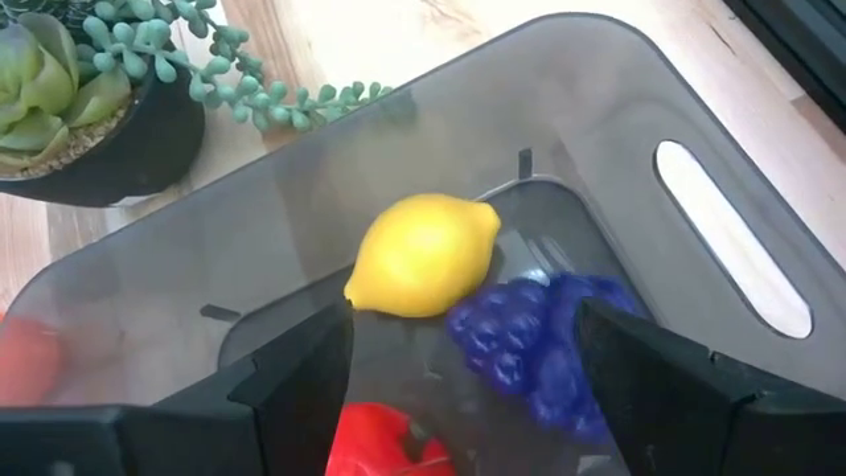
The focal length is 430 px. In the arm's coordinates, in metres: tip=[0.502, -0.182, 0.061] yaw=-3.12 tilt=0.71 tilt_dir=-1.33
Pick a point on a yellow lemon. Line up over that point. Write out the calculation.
Yellow lemon: pixel (423, 255)
Going straight down, the gripper lands at: (474, 326)
Offset right in the image ≈ -0.016 m
Offset up in the image ≈ 0.022 m
Image right, in the arm's axes = (cos(yaw), sin(yaw)) = (cos(-3.12), sin(-3.12)) = (-1.000, -0.022)
Image up, in the arm's axes = (-sin(yaw), cos(yaw)) = (0.022, -1.000)
Move = offset right × image right + offset up × image up = -0.016 × (-1.000, -0.022) + 0.022 × (0.022, -1.000) = (0.016, -0.022) m
Target = tip + move = (0.502, -0.182) + (0.016, -0.022) = (0.518, -0.204) m
Distance to move = √(0.016² + (-0.022)²) = 0.027 m
Already lined up (within 0.02 m)? 0.027 ≥ 0.02, so no
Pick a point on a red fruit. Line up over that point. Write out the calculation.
Red fruit: pixel (377, 443)
Going straight down, the gripper lands at: (474, 326)
Offset right in the image ≈ -0.029 m
Offset up in the image ≈ -0.033 m
Image right, in the arm's axes = (cos(yaw), sin(yaw)) = (cos(-3.12), sin(-3.12)) = (-1.000, -0.022)
Image up, in the arm's axes = (-sin(yaw), cos(yaw)) = (0.022, -1.000)
Move = offset right × image right + offset up × image up = -0.029 × (-1.000, -0.022) + (-0.033) × (0.022, -1.000) = (0.028, 0.034) m
Target = tip + move = (0.502, -0.182) + (0.028, 0.034) = (0.530, -0.148) m
Distance to move = √(0.028² + 0.034²) = 0.044 m
Already lined up (within 0.02 m)? 0.044 ≥ 0.02, so no
